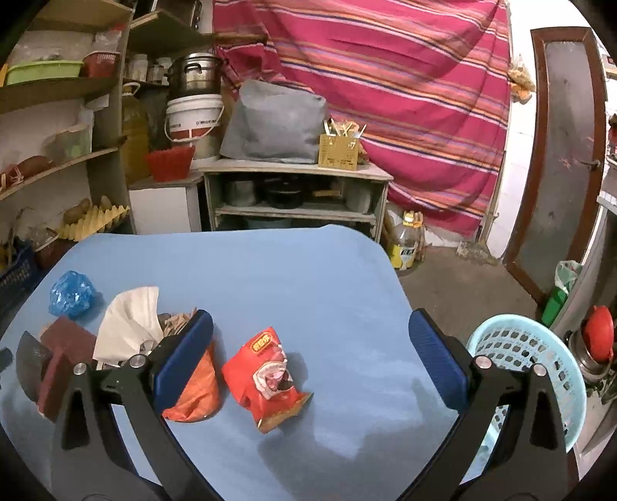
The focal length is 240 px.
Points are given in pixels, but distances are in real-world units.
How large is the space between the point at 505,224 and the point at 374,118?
125.0 cm

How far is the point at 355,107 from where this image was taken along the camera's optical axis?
1078mm

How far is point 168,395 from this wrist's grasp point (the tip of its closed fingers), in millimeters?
87

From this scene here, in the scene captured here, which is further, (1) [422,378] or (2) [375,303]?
(2) [375,303]

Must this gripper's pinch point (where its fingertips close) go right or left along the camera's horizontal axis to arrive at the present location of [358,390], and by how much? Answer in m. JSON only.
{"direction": "right", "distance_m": 0.049}

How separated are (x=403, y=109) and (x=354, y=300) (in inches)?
46.94

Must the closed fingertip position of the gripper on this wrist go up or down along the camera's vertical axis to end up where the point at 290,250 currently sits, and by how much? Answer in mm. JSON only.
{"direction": "up", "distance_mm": 28}

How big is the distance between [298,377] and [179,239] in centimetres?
36.1

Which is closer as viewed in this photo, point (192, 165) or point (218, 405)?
point (218, 405)

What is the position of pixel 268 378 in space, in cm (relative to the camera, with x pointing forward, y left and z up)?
(16.6, 3.2, -10.6)

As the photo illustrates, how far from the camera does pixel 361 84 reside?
1.010 m

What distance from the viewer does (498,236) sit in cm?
138.9

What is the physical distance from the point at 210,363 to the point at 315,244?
0.990ft

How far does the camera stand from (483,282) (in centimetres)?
118.8

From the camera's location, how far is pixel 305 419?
17.3cm

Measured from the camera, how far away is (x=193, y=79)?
32.06 inches

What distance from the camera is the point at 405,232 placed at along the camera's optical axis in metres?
1.179

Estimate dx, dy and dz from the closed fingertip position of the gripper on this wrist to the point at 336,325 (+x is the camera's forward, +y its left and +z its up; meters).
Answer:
(0.152, -0.034, -0.062)

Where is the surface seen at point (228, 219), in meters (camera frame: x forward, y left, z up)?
(1.060, 0.369, 0.122)

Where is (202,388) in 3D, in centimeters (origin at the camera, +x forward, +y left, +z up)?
(17.0, 9.5, -12.9)

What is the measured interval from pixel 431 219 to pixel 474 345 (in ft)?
4.457

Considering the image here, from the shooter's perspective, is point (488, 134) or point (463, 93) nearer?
point (463, 93)

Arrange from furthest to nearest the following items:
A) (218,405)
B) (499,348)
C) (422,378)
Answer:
1. (499,348)
2. (422,378)
3. (218,405)

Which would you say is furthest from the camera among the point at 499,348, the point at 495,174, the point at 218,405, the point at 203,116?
the point at 495,174

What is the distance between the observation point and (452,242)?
59.14 inches

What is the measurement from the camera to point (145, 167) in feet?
2.957

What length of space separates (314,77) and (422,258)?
48.94 inches
